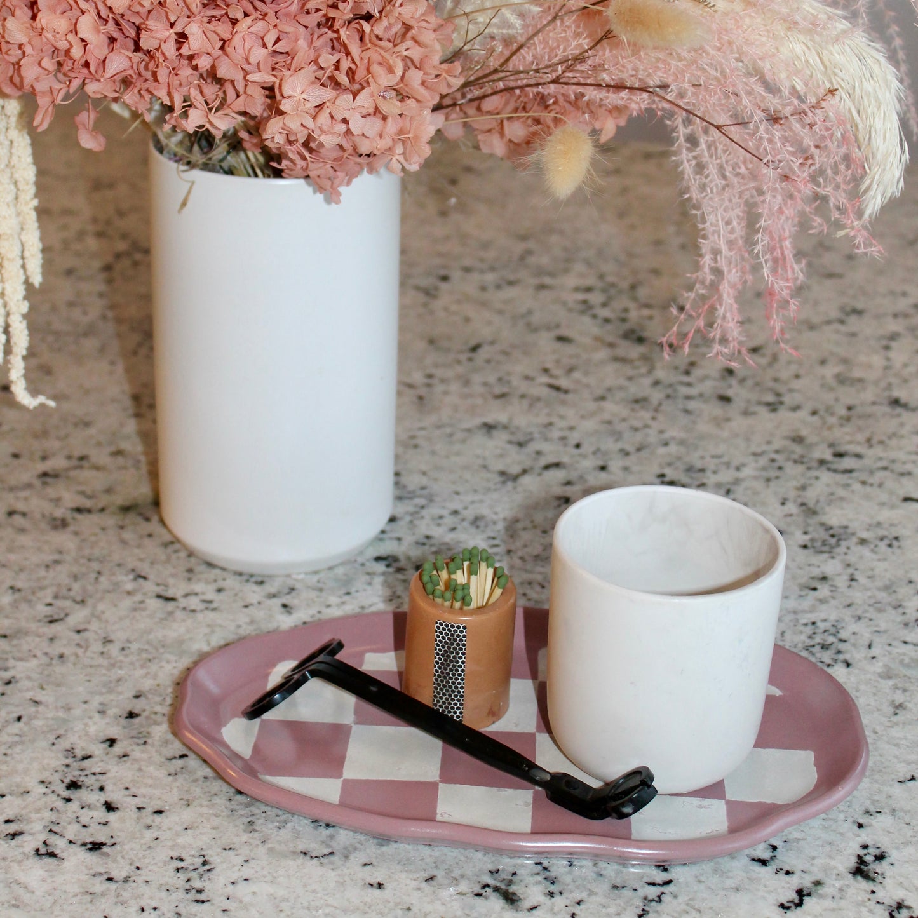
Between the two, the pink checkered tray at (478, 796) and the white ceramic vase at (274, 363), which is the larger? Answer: the pink checkered tray
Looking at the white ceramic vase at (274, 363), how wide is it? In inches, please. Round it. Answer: 4 in
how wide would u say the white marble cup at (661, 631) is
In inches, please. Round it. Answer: 4 in
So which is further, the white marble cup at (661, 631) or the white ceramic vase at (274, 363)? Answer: the white ceramic vase
